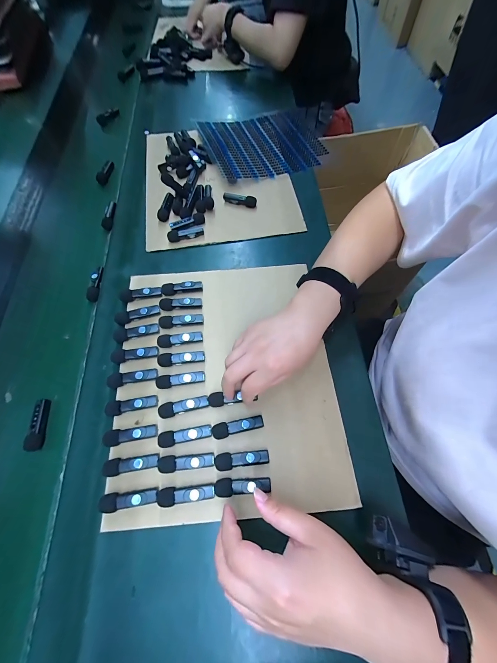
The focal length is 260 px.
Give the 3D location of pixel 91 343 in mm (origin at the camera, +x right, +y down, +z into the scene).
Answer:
(-240, 18, 397)

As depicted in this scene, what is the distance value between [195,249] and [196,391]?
0.836 feet

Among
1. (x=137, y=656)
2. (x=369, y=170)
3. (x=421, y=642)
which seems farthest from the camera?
(x=369, y=170)

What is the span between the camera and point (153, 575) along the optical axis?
0.279 m

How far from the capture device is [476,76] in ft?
2.627

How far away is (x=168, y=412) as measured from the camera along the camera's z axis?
33.6 cm

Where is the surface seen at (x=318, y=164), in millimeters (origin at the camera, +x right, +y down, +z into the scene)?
(149, -357, 554)

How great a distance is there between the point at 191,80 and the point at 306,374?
86.5cm

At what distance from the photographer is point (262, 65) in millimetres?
686

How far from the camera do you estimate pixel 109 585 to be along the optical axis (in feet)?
0.909

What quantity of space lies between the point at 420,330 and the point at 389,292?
0.736 metres

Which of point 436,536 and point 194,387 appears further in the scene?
point 436,536

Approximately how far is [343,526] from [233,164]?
24.57 inches

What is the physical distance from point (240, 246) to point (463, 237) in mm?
320

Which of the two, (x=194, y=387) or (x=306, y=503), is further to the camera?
(x=194, y=387)

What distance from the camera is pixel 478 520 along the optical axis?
230 millimetres

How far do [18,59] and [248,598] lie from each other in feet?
4.357

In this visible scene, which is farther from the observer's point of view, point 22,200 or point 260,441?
point 22,200

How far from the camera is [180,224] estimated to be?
18.46 inches

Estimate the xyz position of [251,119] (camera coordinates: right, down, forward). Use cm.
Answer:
(0.8, -50.4, 61.7)

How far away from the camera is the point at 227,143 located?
0.561m

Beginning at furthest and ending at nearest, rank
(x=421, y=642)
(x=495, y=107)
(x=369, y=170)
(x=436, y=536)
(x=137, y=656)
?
1. (x=495, y=107)
2. (x=369, y=170)
3. (x=436, y=536)
4. (x=137, y=656)
5. (x=421, y=642)

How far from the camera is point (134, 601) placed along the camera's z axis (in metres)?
0.270
